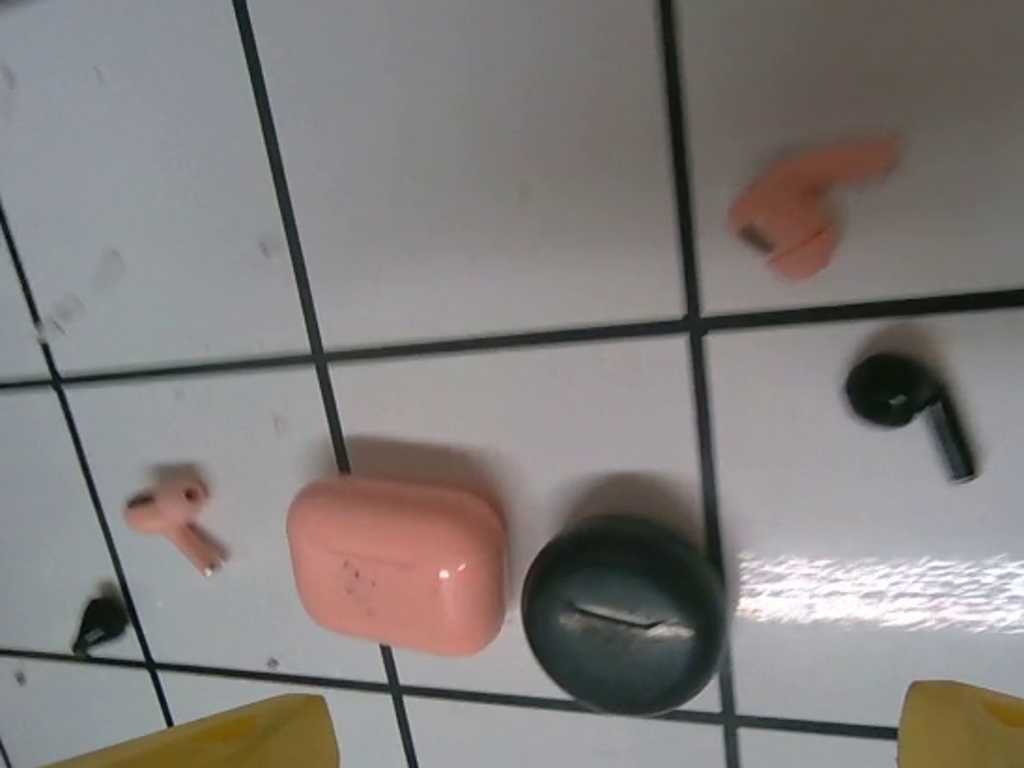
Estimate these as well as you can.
Question: If the robot picked up the pink earbud at pixel (169, 509), which horizontal direction would it need to carry it to reach the black earbud at pixel (890, 387)?
Answer: Right

Question: What horizontal direction, left or right, takes the pink charging case at pixel (400, 561) to the black earbud at pixel (890, 387) in this picture?
Answer: Right

Question: Does the black earbud at pixel (890, 387) need to move down or up in the image so that it reaches the pink charging case at pixel (400, 561)?
Answer: Down

Question: Vertically in the frame, which direction is the pink earbud at pixel (169, 509) from the black earbud at pixel (890, 387): down or up?
Answer: Down

Question: Is the width of the pink charging case at pixel (400, 561) small enough for fingers that open to 100 mm? Yes or no?
Answer: Yes

Question: Compared with the black earbud at pixel (890, 387), is the pink earbud at pixel (169, 509) closer to the camera or farther from it?
Answer: Farther

